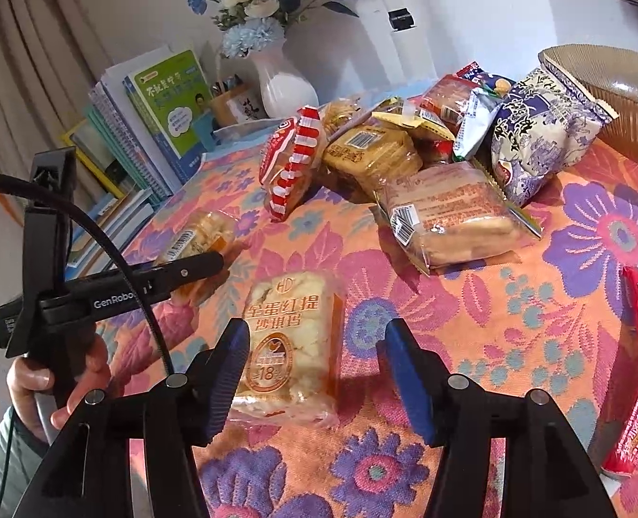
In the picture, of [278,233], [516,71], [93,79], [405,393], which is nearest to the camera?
[405,393]

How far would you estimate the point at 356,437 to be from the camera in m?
0.11

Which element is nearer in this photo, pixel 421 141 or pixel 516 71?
pixel 421 141

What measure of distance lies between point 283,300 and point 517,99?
8.34 inches

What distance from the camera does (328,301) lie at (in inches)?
5.38

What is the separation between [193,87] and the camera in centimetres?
49.4

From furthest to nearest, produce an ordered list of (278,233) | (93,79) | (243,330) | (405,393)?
(93,79) → (278,233) → (243,330) → (405,393)

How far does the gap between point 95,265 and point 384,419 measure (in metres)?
0.50

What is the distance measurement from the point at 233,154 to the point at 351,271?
403 mm

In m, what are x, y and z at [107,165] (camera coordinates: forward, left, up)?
(0.522, 0.491, 0.213)

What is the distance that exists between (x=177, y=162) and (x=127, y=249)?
0.652 ft

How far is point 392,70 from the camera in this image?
0.42 metres

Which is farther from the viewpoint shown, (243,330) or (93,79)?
(93,79)

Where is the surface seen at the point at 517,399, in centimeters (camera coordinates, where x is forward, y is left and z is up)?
(6.4, -5.8, -4.2)

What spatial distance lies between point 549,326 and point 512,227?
0.171ft

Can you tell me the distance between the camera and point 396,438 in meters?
0.10

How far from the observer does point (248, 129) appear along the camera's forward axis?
496mm

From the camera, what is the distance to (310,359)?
115 mm

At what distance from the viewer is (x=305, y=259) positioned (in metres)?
0.21

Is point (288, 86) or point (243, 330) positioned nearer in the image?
point (243, 330)

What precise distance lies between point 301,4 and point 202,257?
426mm

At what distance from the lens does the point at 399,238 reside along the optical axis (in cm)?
15.5

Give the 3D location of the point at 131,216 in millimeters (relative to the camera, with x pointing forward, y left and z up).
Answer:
(465, 352, 77)
